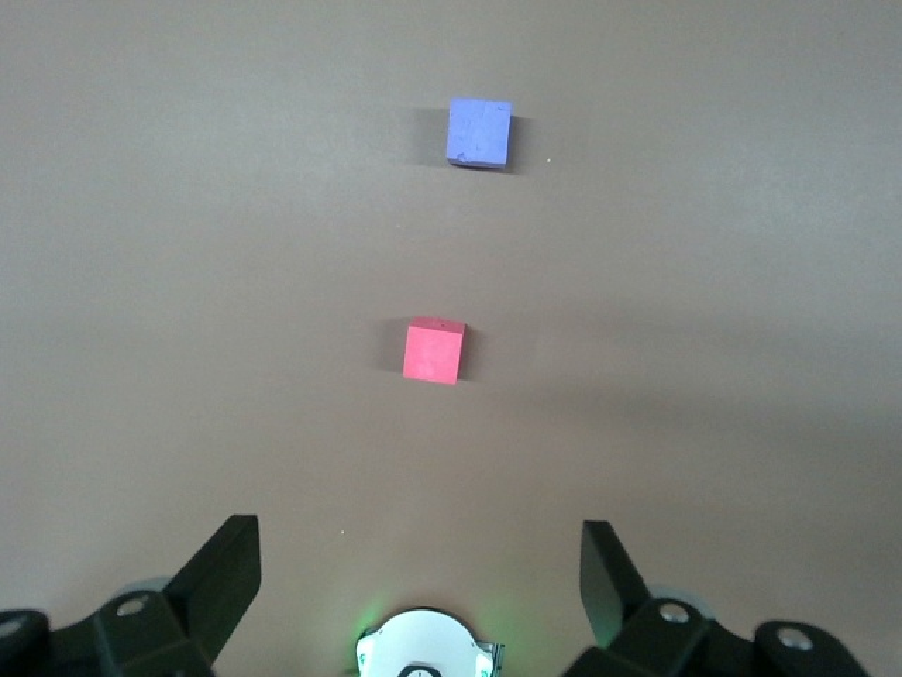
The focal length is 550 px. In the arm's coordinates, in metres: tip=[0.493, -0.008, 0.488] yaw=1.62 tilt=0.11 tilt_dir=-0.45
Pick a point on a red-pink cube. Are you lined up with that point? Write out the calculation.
Red-pink cube: pixel (433, 337)
Where the gripper would land: (469, 319)
Gap right in the picture ~ -0.038 m
Gap up in the picture ~ -0.011 m
Picture right, in the arm's axes = (cos(yaw), sin(yaw)) = (cos(1.62), sin(1.62)) = (-0.049, 0.999)
Picture up, in the arm's axes = (-sin(yaw), cos(yaw)) = (-0.999, -0.049)
Move = gap right * picture right + gap up * picture up = -0.038 * (-0.049, 0.999) + (-0.011) * (-0.999, -0.049) = (0.013, -0.037) m
Target = tip + move = (0.493, -0.008) + (0.013, -0.037) = (0.506, -0.045) m
Distance to move = sqrt(0.013**2 + (-0.037)**2) = 0.039 m
Lined up (within 0.02 m)? 0.039 >= 0.02, so no
